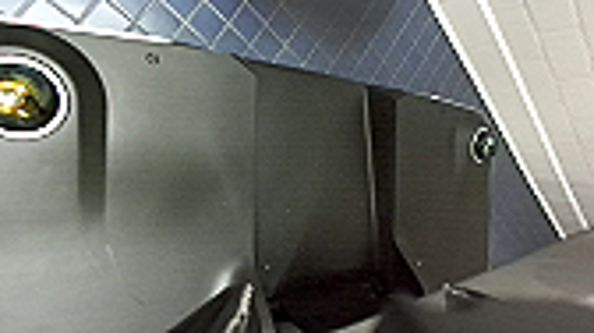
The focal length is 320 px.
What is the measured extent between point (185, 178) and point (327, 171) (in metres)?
0.182

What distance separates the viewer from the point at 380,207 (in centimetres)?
41.8

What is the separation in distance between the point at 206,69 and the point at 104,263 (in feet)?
0.595

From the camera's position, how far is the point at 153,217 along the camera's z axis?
0.258 m

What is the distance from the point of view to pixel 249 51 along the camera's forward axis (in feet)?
1.874

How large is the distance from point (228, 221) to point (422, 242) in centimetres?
28.3

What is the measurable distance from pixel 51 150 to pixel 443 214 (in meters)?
0.460

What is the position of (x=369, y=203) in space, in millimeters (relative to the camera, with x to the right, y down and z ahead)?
(103, 39, 424)

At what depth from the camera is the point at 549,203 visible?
126.8 cm

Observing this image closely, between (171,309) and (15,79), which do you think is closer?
(15,79)

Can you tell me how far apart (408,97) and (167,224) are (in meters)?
0.333

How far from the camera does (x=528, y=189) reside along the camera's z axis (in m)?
1.215

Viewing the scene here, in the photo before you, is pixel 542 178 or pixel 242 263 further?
pixel 542 178

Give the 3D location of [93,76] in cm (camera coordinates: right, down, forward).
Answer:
(-14.8, -7.3, 23.3)

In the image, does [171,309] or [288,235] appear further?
[288,235]

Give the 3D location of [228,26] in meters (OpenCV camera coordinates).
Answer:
(-0.112, -0.257, 0.547)

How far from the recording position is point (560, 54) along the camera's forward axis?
0.825 meters

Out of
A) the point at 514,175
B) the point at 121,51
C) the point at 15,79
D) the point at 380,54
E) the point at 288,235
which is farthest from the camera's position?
the point at 514,175

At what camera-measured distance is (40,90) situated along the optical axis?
0.678 feet

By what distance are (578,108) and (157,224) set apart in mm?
1187

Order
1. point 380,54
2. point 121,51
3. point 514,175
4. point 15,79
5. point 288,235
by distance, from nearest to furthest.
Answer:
point 15,79 → point 121,51 → point 288,235 → point 380,54 → point 514,175

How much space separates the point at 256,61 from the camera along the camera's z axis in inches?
14.26

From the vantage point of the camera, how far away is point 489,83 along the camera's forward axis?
38.16 inches
